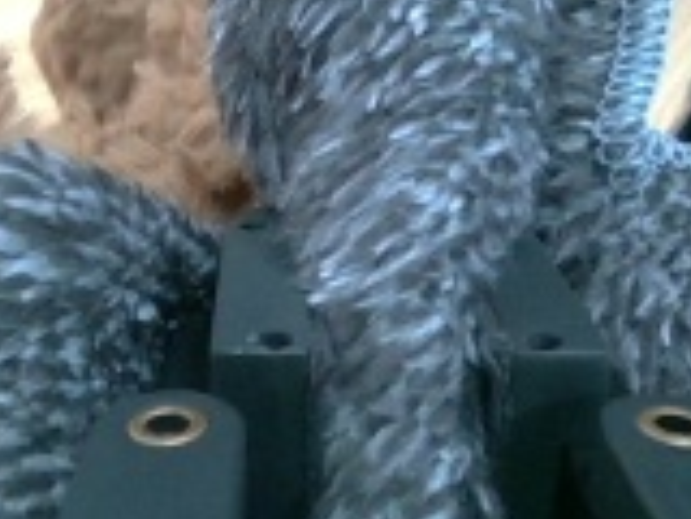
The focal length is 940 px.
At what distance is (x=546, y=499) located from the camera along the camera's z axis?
85 millimetres

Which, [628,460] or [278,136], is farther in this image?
[278,136]

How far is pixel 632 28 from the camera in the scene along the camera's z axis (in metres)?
0.13

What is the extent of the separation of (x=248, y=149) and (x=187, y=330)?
26 millimetres

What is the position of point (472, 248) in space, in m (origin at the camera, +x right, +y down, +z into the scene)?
(0.013, -0.001, 0.094)

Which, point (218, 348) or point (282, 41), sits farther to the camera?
point (282, 41)

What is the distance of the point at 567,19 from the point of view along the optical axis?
130 millimetres

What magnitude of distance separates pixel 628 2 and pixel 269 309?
71mm

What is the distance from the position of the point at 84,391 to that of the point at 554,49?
0.07 meters

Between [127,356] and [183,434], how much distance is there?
0.083 ft

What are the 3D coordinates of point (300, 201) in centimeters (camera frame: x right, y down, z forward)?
(-0.5, -0.6, 10.2)

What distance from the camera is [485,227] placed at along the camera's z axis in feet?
0.32

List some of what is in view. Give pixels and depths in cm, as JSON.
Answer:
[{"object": "grey cloth", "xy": [412, 45], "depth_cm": 10.1}]

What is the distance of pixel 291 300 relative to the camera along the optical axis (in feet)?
0.30

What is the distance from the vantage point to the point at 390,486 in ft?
0.27

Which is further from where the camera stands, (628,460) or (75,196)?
(75,196)

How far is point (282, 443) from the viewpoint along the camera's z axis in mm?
84

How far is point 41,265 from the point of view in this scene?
0.10m
